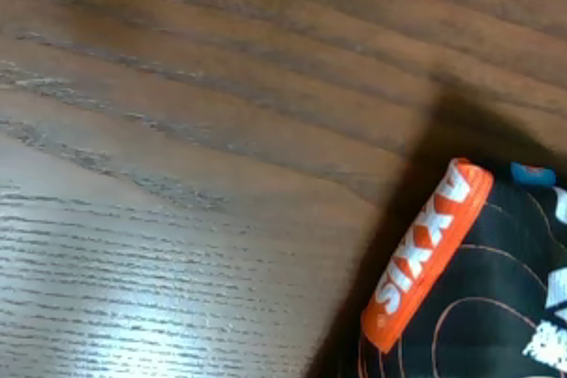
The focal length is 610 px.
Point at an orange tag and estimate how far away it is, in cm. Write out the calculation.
Position in the image: (447, 217)
Edge pixels: (368, 339), (479, 167)
Span in pixels = sqrt((479 - 368)^2 + (339 - 167)^2) = 205 px
True span ≈ 6.1 cm
Distance from the camera = focal length * true span / span in pixels = 610 * 6.1 / 205 = 18.2 cm
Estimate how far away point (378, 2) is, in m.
0.173
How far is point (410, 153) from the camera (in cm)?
19.3
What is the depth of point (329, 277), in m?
0.208
